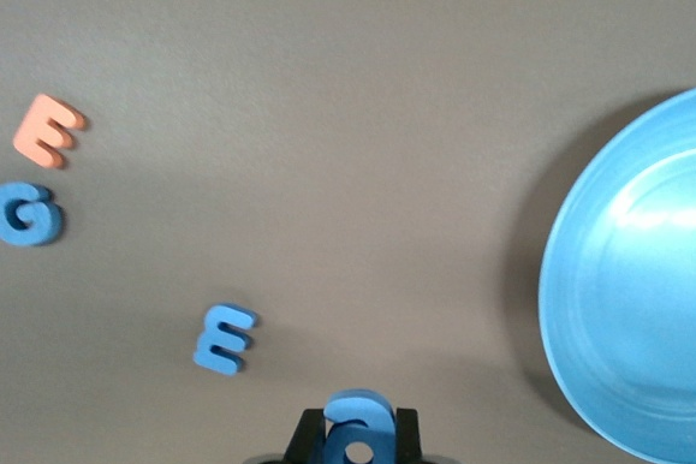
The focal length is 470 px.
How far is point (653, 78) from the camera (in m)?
0.233
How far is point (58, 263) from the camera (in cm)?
24.5
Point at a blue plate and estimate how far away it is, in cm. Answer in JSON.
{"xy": [655, 275], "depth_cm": 24.7}
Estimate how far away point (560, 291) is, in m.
0.240
